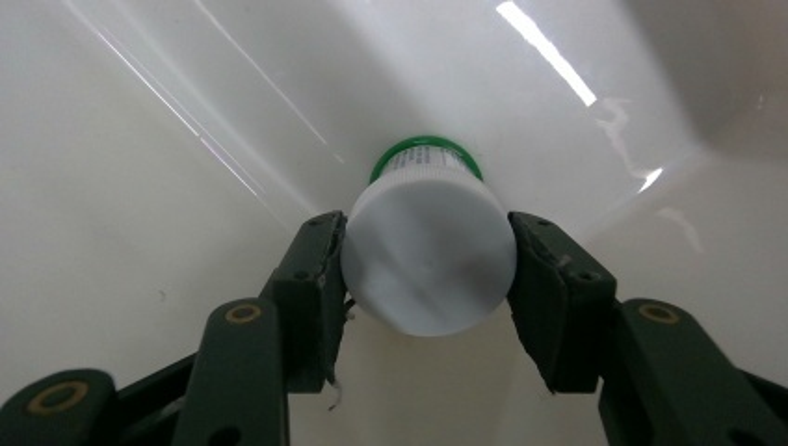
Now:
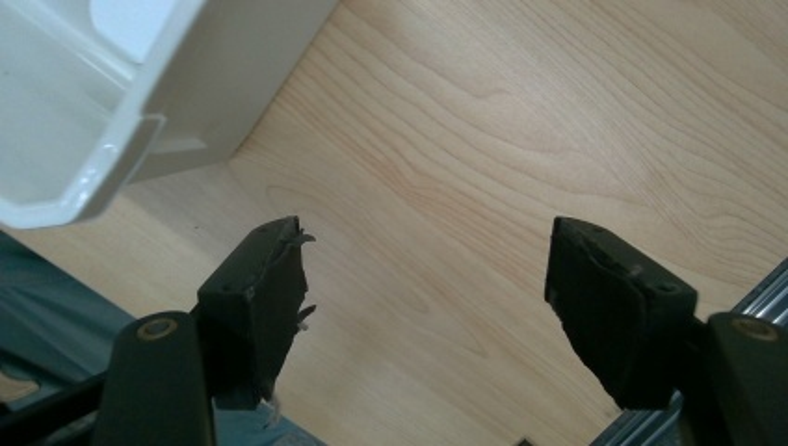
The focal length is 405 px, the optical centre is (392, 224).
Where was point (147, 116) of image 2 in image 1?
moved
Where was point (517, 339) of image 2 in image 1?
out of view
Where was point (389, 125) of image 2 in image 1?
hidden
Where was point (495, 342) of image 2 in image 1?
out of view
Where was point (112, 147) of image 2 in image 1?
moved
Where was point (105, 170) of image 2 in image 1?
moved
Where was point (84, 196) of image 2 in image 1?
moved
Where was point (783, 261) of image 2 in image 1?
out of view
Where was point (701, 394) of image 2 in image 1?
on the gripper
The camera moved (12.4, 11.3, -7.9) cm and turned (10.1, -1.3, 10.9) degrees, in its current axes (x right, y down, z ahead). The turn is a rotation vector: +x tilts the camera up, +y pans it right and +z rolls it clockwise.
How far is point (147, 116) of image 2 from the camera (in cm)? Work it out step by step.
In image 1: it moved, so can't triangulate
Estimated depth ≈ 11.3 cm
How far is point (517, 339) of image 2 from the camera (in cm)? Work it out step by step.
In image 1: out of view, so can't triangulate
Estimated depth ≈ 25.9 cm
